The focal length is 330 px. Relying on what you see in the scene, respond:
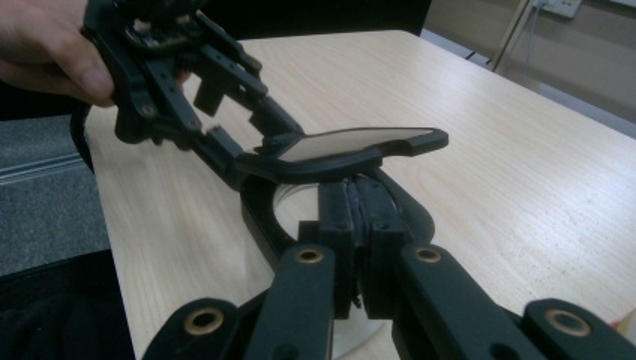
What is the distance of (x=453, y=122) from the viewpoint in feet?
1.29

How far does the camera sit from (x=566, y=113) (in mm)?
457

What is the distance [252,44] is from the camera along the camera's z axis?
50.2 centimetres

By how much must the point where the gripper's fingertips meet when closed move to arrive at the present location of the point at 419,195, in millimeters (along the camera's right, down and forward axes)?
(80, 7, 172)

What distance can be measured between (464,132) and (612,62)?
4.175ft

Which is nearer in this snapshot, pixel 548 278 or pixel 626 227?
pixel 548 278

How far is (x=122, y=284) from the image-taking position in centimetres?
19.3

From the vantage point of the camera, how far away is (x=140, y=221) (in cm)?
22.9

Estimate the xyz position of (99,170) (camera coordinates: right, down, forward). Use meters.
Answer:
(-0.176, -0.008, 0.262)

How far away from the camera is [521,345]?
0.148 feet

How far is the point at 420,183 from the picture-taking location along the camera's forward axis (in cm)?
29.7

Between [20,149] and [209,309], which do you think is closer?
[209,309]

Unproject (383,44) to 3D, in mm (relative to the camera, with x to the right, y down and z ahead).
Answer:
(117, -240, 577)

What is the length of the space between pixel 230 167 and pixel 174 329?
13.4cm

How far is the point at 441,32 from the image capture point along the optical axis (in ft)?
5.55

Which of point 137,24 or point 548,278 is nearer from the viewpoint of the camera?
point 137,24

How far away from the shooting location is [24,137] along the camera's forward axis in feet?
3.78

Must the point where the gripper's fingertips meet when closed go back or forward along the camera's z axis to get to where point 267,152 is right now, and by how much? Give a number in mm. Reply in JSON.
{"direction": "forward", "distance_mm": 42}

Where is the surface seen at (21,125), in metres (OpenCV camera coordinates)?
(-1.096, -0.202, 1.200)

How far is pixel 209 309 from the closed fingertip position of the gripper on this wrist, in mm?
64

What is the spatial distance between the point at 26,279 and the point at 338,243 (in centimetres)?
43.4

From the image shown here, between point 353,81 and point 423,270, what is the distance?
40.9cm

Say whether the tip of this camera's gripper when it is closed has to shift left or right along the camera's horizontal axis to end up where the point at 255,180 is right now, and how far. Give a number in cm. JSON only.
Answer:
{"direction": "left", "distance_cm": 3.7}

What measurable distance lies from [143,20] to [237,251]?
151 mm

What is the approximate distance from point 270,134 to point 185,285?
4.35 inches

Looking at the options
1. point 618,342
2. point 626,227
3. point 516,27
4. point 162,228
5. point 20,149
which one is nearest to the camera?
point 618,342

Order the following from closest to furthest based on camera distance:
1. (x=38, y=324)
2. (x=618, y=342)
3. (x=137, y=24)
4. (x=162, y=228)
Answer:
(x=618, y=342) < (x=137, y=24) < (x=162, y=228) < (x=38, y=324)
